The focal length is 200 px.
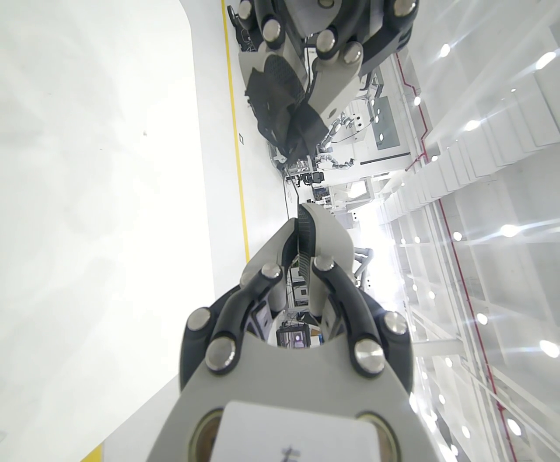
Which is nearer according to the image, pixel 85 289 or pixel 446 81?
pixel 85 289

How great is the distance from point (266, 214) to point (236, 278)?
1.42 meters

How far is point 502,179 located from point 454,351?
14.225 ft

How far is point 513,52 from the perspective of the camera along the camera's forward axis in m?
2.91

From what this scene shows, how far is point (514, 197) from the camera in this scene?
3367 mm

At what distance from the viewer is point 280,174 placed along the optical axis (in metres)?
4.67

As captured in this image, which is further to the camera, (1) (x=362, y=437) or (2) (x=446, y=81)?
(2) (x=446, y=81)

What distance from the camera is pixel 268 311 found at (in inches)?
3.24

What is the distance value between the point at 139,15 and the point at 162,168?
0.34 meters

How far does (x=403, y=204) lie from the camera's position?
5.81 m

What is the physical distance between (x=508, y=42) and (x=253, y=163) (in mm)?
4298

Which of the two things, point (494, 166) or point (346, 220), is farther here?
point (346, 220)

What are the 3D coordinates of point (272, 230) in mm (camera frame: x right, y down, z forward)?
(-423, 258, 3403)

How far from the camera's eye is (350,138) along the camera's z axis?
5673 mm

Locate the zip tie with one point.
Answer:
(297, 197)

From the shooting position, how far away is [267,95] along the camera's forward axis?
84 mm

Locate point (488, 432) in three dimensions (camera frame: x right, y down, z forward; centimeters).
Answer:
(422.1, 474.7, 420.8)

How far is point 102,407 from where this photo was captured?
254 millimetres
